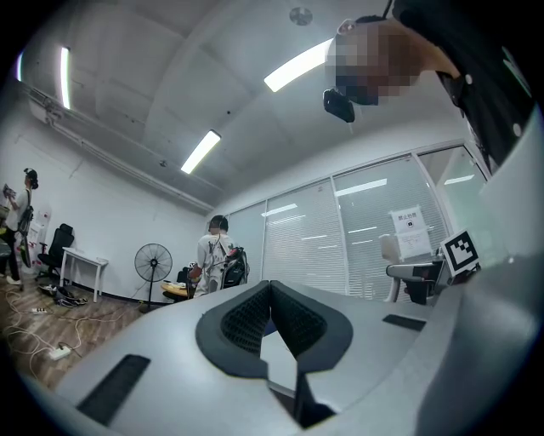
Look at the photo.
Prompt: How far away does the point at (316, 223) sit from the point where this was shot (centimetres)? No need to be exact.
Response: The depth is 146 cm.

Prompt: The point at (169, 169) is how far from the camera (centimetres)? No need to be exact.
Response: Its depth is about 267 cm.

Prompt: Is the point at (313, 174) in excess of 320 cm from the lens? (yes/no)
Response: no

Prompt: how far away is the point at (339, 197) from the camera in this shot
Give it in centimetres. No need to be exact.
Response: 138 cm.

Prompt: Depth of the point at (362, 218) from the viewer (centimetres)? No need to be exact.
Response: 115 cm or so.

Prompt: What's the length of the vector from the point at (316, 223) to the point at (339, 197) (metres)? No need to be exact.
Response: approx 0.41 m

